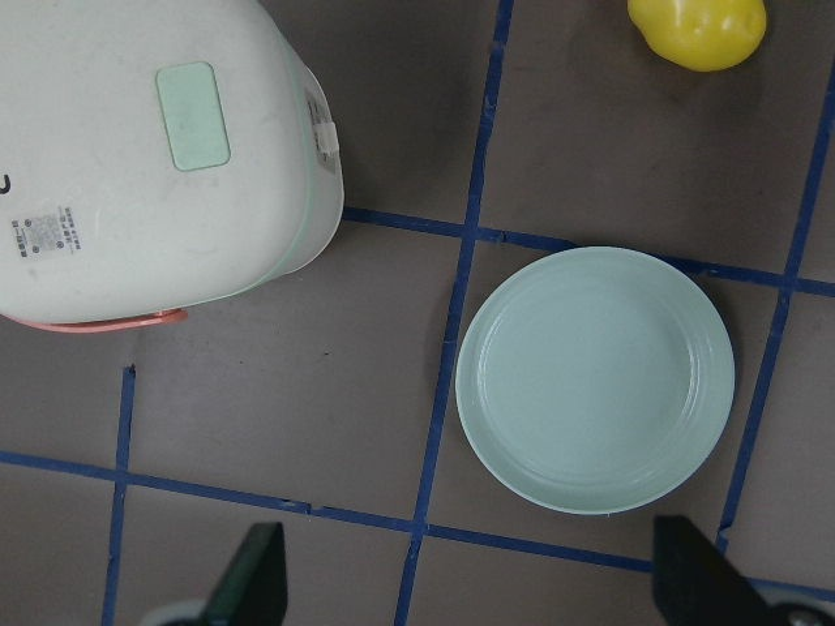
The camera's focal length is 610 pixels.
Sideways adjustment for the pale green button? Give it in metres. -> left 0.113m
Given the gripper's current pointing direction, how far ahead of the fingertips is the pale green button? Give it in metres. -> about 0.122m
